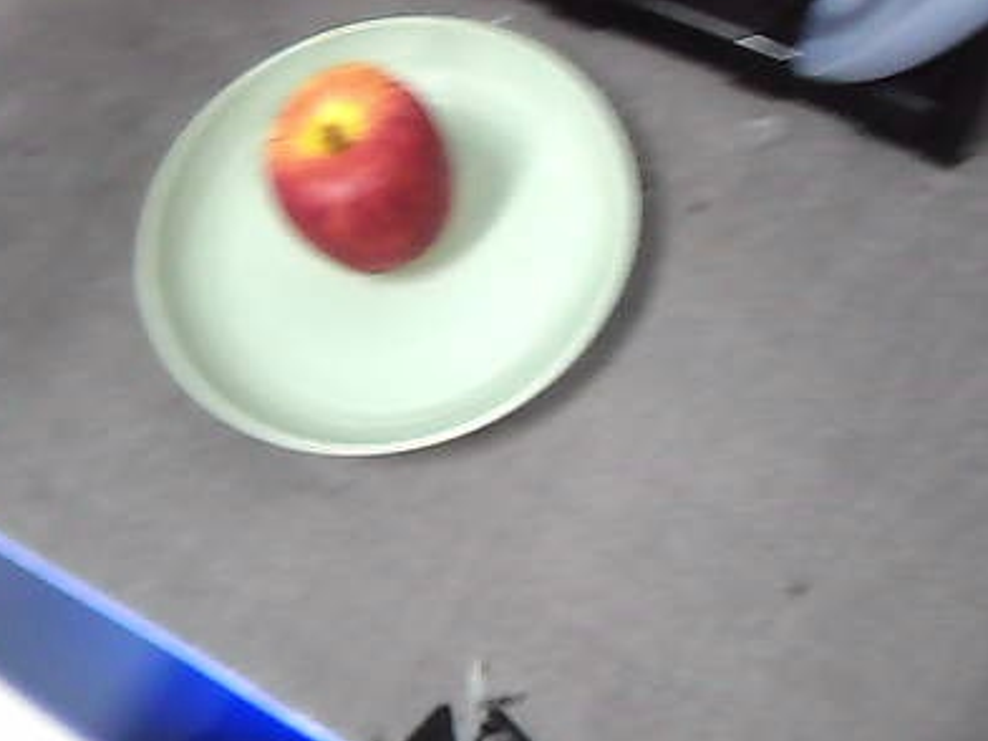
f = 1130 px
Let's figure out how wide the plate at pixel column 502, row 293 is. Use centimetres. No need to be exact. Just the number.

21

